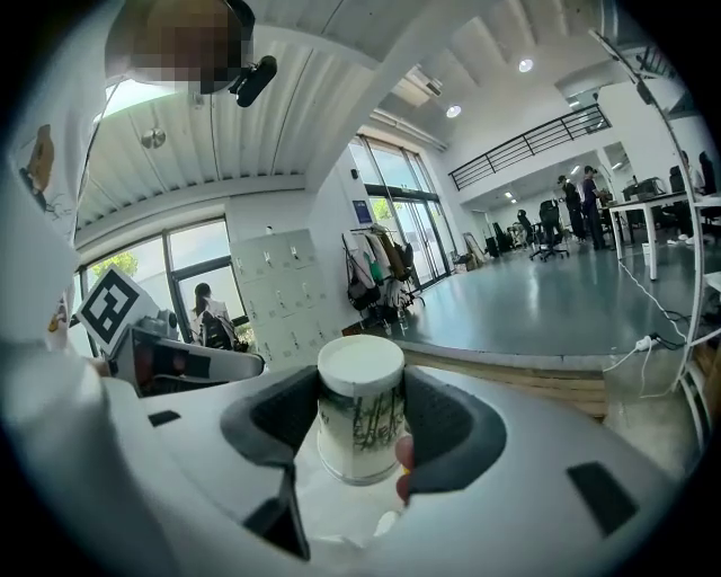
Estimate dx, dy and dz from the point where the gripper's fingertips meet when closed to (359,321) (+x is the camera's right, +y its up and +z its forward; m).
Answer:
(0.007, -0.527, 2.532)

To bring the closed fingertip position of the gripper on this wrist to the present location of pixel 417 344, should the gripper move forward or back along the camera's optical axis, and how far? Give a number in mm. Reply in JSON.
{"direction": "forward", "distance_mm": 1534}

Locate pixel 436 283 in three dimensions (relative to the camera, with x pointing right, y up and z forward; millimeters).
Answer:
(2102, 44, 4421)

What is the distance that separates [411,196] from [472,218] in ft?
12.220

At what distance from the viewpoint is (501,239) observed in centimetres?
543.3

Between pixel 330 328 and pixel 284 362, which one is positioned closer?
pixel 284 362

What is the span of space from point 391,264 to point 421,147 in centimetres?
576.1

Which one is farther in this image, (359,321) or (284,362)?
(359,321)

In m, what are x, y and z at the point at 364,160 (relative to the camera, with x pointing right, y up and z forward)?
(0.113, 3.113, 3.688)

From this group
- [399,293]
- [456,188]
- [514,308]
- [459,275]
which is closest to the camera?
[514,308]

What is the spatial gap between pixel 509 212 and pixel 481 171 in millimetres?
2103

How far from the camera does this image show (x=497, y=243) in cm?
578.7

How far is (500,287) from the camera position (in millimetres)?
2212

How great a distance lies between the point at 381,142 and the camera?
13.990 feet

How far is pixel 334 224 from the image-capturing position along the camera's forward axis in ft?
8.594

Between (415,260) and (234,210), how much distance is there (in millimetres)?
3863

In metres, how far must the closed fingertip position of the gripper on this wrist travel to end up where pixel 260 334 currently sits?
1.771

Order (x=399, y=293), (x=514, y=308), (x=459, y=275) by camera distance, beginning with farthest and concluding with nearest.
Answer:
(x=459, y=275) > (x=399, y=293) > (x=514, y=308)

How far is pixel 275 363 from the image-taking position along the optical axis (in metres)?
1.542

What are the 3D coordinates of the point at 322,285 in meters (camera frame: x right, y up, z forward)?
(-0.431, -0.007, 1.938)

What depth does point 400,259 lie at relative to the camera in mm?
2655

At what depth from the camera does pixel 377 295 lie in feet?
8.266

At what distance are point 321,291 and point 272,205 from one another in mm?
1461

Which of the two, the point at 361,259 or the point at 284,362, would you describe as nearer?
the point at 284,362

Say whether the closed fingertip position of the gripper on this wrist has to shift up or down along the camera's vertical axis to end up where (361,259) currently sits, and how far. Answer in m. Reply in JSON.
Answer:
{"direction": "up", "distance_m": 0.418}

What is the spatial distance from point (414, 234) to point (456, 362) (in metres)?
3.692

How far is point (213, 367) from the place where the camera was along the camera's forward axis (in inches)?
4.54
